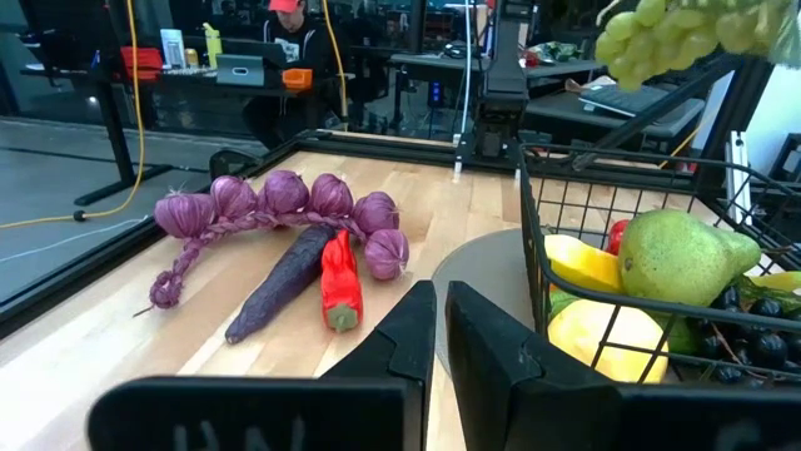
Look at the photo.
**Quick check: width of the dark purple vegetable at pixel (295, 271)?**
Approx. 1.3 in.

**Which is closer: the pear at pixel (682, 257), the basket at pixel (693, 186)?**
The pear.

